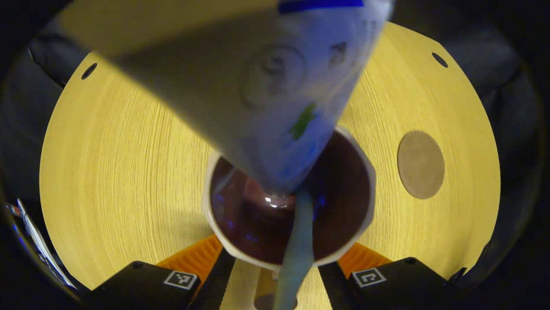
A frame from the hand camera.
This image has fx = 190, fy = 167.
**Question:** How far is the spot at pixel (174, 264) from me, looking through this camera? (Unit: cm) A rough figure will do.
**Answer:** About 7 cm.

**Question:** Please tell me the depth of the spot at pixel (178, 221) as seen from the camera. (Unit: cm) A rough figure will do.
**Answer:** About 17 cm.

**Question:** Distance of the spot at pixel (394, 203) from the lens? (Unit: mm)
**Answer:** About 182 mm.

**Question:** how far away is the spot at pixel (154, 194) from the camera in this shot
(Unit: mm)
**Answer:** About 179 mm.

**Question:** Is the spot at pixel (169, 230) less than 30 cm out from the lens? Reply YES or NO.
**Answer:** YES.

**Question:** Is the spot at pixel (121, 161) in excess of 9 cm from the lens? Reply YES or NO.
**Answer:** YES.

